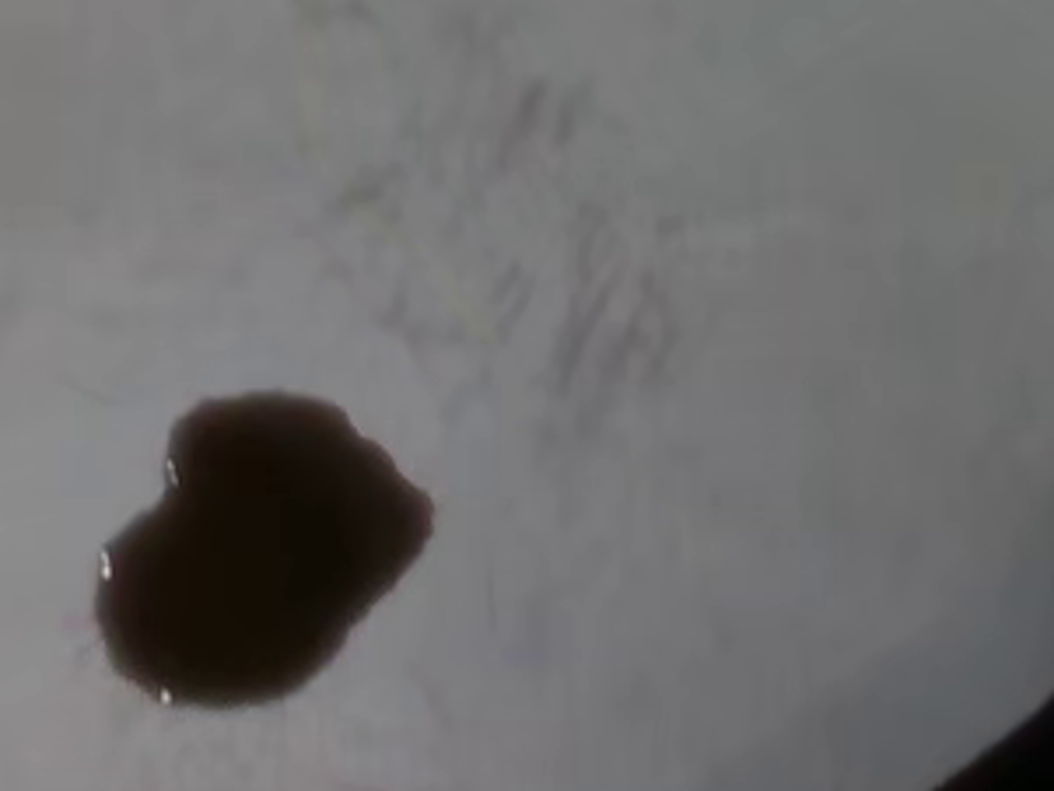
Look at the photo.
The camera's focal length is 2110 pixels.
[request] Find the true width of the stain at (257, 544).
a: 7.0 cm
b: 3.5 cm
[reply] b
